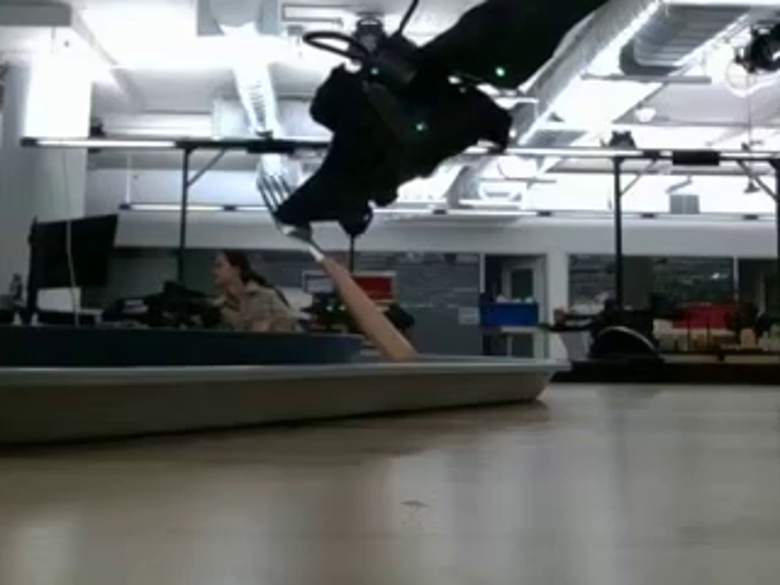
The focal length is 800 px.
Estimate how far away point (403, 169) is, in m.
0.643
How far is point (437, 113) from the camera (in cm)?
66.3
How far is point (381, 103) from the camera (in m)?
0.578
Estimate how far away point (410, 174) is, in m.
0.661
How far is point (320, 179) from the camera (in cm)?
63.7
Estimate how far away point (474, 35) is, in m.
0.639
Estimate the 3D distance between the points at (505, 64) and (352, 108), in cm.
14.5
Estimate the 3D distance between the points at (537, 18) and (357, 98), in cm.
16.3
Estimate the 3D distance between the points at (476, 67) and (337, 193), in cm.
15.6
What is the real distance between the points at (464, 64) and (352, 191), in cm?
14.8
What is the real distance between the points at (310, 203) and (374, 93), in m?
0.103
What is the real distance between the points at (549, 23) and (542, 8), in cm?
1.3
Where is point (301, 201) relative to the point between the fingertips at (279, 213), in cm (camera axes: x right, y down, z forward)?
1.8, -0.9, -0.3
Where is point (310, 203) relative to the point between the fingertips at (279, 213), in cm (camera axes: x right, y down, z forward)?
2.5, -0.7, -0.4
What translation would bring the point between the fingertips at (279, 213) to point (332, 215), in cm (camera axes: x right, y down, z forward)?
4.3, 0.1, 2.0
